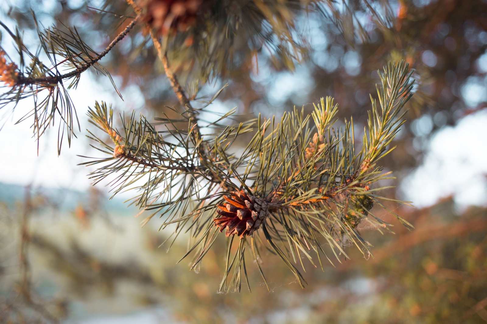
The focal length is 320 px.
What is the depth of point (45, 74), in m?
0.223
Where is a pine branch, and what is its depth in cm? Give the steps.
Pixel: (264, 178)
Opposite edges: (96, 178), (383, 174)
Size in the image = √((383 - 96)² + (178 - 174)²) = 287 px
True size ≈ 22.6 cm
Distance = focal length · true size / size in the image = 320 · 22.6 / 287 = 25.2 cm
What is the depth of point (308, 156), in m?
0.250
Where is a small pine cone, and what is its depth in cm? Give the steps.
Pixel: (241, 214)
Opposite edges: (213, 224), (268, 204)
Size in the image = √((268 - 213)² + (224 - 204)²) = 59 px
True size ≈ 4.2 cm
Distance = focal length · true size / size in the image = 320 · 4.2 / 59 = 22.8 cm
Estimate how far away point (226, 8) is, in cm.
27.0
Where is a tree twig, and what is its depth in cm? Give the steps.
Pixel: (80, 68)
Opposite edges: (17, 84), (138, 18)
Size in the image = √((138 - 17)² + (84 - 18)²) = 138 px
True size ≈ 9.7 cm
Distance = focal length · true size / size in the image = 320 · 9.7 / 138 = 22.5 cm
